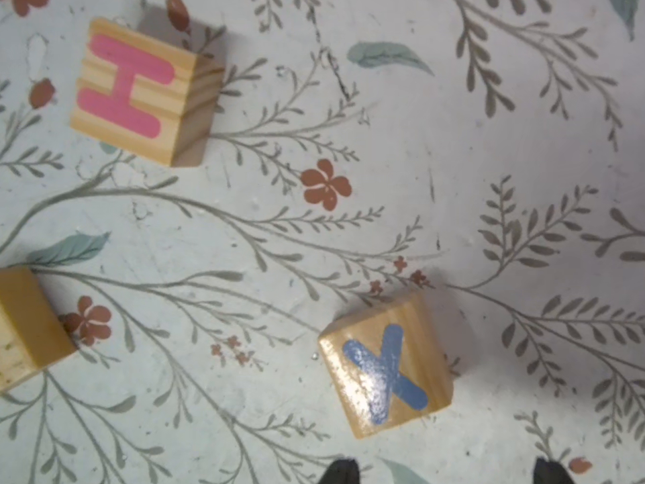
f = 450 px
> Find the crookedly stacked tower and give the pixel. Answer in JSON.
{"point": null}
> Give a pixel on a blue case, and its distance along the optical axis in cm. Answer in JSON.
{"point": null, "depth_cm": null}
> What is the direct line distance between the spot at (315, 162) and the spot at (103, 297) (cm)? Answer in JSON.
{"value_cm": 8.1}
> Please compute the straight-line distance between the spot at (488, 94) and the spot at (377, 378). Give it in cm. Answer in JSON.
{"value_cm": 8.1}
